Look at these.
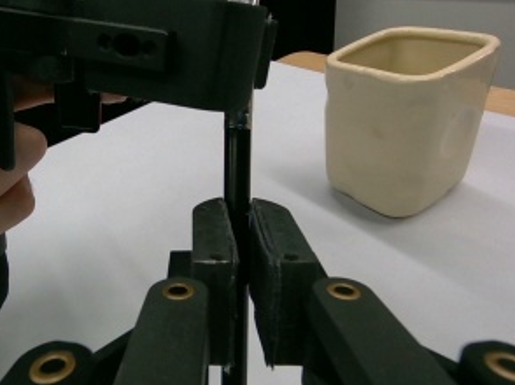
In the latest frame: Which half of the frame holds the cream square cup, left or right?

Right

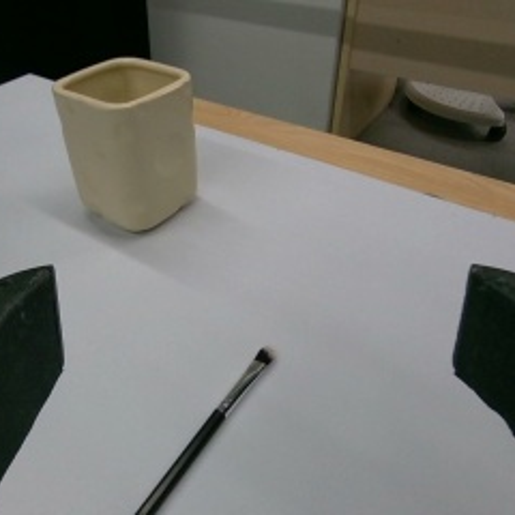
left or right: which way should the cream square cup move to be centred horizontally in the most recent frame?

Right

